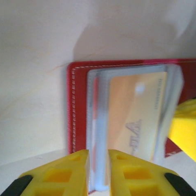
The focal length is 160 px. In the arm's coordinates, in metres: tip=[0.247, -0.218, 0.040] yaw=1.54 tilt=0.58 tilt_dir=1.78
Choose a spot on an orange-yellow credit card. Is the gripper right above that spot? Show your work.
Orange-yellow credit card: at (136, 118)
Going straight down, the gripper lands at: (83, 142)
Gap right in the picture ≈ 0.041 m
Gap up in the picture ≈ 0.010 m
Picture right, in the arm's axes = (cos(yaw), sin(yaw)) = (cos(1.54), sin(1.54)) = (0.031, 1.000)
Picture up, in the arm's axes = (-sin(yaw), cos(yaw)) = (-1.000, 0.031)
Move = gap right × picture right + gap up × picture up = 0.041 × (0.031, 1.000) + 0.010 × (-1.000, 0.031) = (-0.009, 0.041) m
Target = tip + move = (0.247, -0.218) + (-0.009, 0.041) = (0.238, -0.177) m
Distance to move = √((-0.009)² + 0.041²) = 0.042 m
Lined up (within 0.02 m)? 0.042 ≥ 0.02, so no
